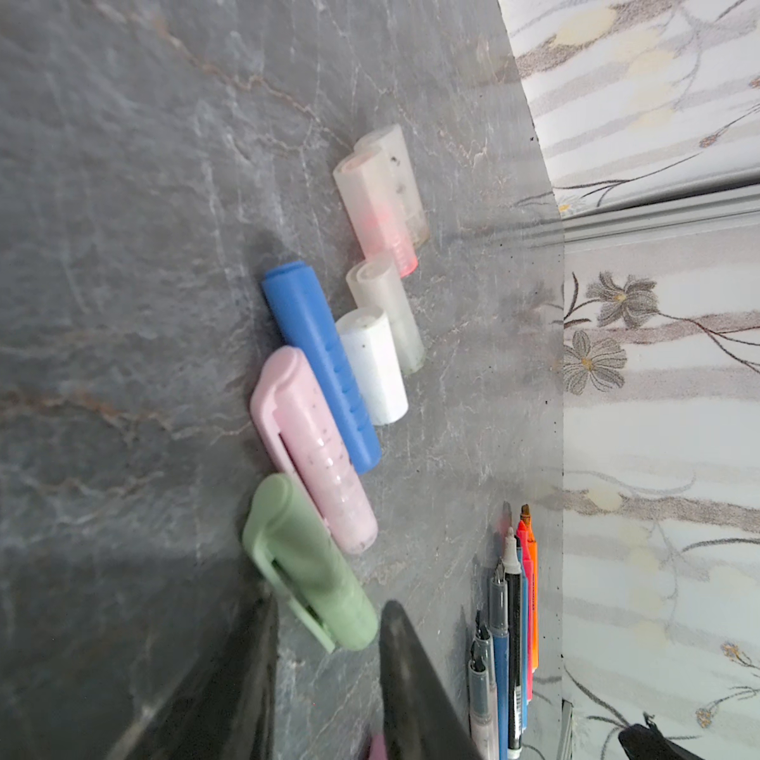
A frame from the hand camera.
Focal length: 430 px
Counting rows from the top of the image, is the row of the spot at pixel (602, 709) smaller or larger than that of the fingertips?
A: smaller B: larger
B: larger
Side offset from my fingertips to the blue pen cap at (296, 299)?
0.6 cm to the left
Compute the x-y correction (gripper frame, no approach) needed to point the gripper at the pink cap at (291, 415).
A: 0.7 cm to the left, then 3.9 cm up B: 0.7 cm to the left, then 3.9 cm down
A: 0.7 cm to the left, then 3.9 cm up
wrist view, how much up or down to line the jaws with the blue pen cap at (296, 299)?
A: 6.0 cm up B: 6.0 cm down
A: 6.0 cm up
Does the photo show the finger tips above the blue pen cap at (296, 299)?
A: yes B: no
B: no
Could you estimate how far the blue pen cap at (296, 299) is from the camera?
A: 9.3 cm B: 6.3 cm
A: 9.3 cm
